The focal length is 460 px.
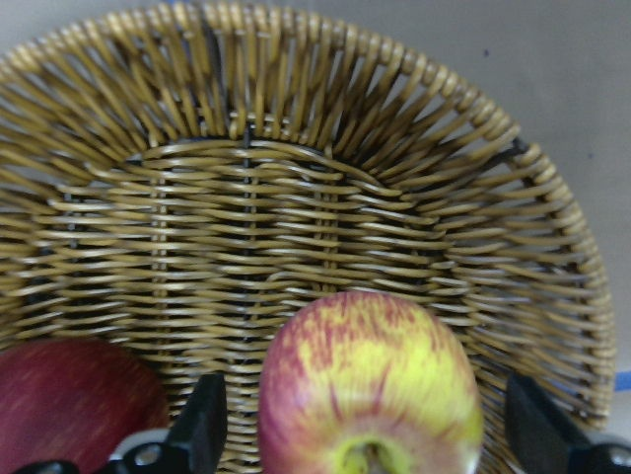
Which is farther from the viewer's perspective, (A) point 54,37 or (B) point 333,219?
(B) point 333,219

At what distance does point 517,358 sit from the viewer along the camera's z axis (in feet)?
0.608

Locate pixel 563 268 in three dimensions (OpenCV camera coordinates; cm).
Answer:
(8.2, 1.1, 15.8)

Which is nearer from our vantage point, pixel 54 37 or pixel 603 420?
pixel 54 37

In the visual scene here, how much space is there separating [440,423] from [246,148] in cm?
11.5

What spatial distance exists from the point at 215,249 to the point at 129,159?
0.048 m

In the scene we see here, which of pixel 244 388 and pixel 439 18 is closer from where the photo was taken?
pixel 439 18

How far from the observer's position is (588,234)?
0.146 m

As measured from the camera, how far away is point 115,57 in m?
0.135

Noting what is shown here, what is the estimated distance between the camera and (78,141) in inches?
6.38

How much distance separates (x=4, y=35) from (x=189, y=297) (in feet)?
0.385

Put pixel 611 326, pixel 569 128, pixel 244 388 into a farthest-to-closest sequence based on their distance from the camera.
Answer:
pixel 244 388
pixel 569 128
pixel 611 326

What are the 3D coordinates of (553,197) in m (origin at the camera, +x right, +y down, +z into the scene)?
(0.071, -0.012, 0.143)

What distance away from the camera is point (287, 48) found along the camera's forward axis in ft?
0.442

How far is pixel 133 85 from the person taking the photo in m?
0.147

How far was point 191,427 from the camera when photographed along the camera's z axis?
0.109 metres

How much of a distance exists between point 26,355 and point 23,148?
0.234 feet

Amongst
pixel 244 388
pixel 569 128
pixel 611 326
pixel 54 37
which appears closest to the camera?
pixel 54 37

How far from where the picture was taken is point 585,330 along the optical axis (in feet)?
0.529

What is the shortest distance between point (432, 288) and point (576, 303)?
0.175 ft

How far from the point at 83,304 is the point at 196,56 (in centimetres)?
11.7

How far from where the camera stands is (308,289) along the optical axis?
7.64 inches

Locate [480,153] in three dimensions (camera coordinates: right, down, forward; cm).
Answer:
(5.0, -2.6, 14.6)
